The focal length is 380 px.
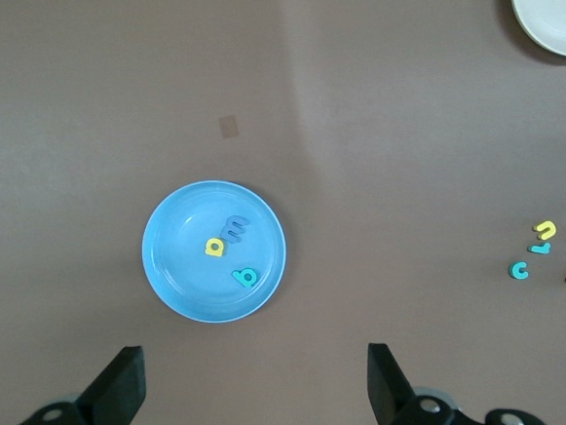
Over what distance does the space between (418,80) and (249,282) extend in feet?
1.207

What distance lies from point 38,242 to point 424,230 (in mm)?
557

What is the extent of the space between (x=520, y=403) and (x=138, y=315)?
0.582 meters

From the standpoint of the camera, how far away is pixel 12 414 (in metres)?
0.564

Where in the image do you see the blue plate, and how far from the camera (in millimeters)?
[177, 262], 539 millimeters

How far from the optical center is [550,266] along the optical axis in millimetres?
545

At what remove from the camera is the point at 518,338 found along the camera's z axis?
1.819 ft

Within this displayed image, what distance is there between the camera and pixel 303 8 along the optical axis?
0.513 m

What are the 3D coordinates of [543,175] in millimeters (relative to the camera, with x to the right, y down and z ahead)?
(370, -52, 534)

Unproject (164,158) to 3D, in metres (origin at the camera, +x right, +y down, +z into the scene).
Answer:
(-0.168, -0.076, 0.531)

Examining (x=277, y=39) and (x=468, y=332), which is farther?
(x=468, y=332)

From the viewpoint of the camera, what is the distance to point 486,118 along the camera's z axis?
1.728 ft

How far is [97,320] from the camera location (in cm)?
55.2

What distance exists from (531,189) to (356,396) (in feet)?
1.292

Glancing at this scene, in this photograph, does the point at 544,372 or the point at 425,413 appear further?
the point at 544,372

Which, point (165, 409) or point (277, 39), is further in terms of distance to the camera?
point (165, 409)

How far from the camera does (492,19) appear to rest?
515mm

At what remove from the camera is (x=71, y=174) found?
1.749 ft
